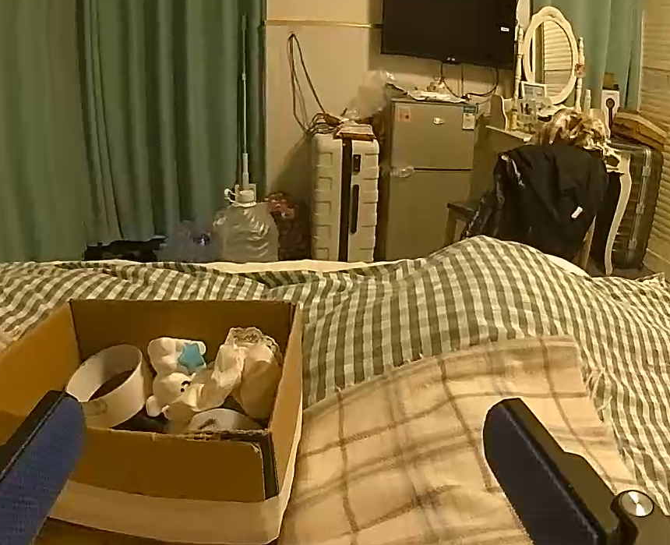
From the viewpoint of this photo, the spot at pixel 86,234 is 7.2 feet away.
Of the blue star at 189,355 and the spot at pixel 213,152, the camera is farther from the spot at pixel 213,152.
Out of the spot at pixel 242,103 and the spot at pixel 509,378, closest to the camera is the spot at pixel 509,378.
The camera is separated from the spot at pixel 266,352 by 1.1 feet.
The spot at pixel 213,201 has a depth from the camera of 7.9 feet.
